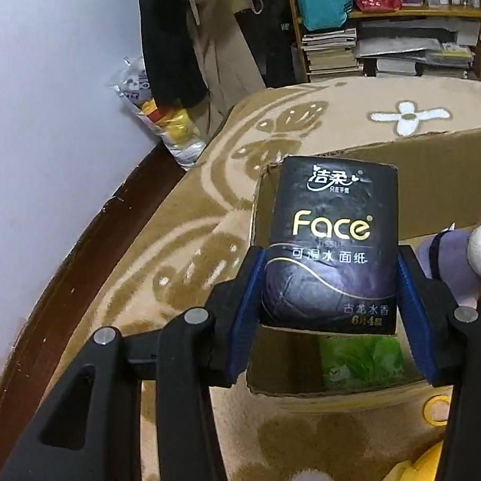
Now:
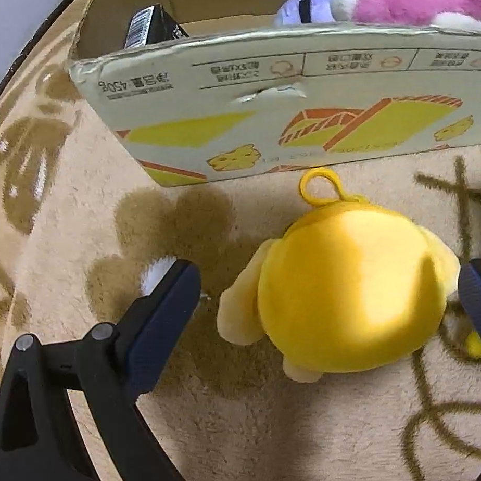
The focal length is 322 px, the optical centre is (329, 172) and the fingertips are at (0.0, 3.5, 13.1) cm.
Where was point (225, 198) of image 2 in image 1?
[359, 425]
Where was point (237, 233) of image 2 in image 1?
[371, 452]
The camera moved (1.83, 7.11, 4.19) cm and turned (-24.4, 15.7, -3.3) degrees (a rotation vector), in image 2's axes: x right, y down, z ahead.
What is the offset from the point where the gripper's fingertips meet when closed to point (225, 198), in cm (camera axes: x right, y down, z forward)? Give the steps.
In image 1: (359, 425)
Lens distortion: too large to triangulate
Depth by eye ≈ 17.6 cm
Right of the camera ≈ -5.9 cm
Down from the camera ≈ 1.5 cm
Offset = (right, down, depth) - fingertips = (-5.9, 1.5, 17.6) - (0.0, 3.5, 13.1) = (-5.9, -2.0, 4.5) cm
Between the fingers? no
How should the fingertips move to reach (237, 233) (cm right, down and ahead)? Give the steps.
In image 1: (371, 452)
Lens distortion: too large to triangulate
Depth by eye ≈ 16.8 cm
Right of the camera ≈ -5.0 cm
Down from the camera ≈ 3.3 cm
Offset = (right, down, depth) - fingertips = (-5.0, 3.3, 16.8) - (0.0, 3.5, 13.1) = (-5.0, -0.2, 3.7) cm
Between the fingers? no
